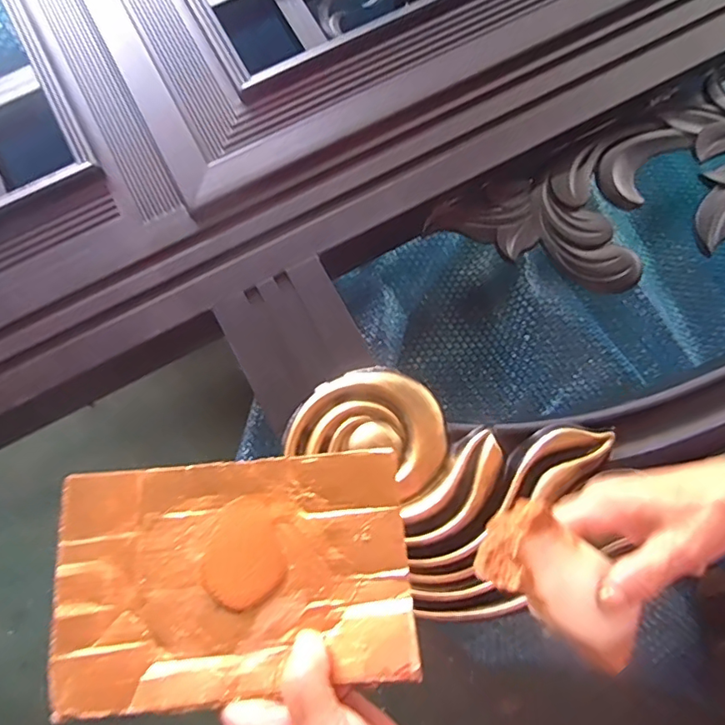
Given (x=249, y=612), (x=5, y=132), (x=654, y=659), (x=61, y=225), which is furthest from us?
(x=654, y=659)

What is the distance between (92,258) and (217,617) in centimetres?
33.0

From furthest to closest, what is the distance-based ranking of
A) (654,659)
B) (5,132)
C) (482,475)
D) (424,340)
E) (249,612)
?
(424,340) > (654,659) > (5,132) > (482,475) > (249,612)

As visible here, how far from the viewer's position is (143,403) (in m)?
0.685

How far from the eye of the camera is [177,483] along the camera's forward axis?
277 mm

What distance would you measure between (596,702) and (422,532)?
388 millimetres

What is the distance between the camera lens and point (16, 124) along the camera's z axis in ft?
1.650

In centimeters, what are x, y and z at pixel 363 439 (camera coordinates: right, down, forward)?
(0.1, 6.0, 40.6)

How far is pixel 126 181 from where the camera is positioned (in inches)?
18.27

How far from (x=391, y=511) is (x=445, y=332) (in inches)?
20.54

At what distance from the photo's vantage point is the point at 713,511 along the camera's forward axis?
0.289 meters

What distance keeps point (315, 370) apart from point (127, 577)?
211 mm

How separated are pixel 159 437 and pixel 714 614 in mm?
725

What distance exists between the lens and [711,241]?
1.552 ft

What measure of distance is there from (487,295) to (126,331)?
527 mm

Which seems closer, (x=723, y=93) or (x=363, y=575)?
(x=363, y=575)

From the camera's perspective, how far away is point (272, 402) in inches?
16.59

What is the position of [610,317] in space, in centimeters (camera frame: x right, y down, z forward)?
(37.2, -6.8, 77.8)

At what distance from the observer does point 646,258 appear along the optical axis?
32.35 inches

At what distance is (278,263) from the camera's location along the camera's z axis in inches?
17.74

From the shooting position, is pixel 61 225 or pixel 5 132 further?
pixel 5 132

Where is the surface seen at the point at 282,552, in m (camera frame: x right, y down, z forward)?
(-0.043, 0.100, 0.275)
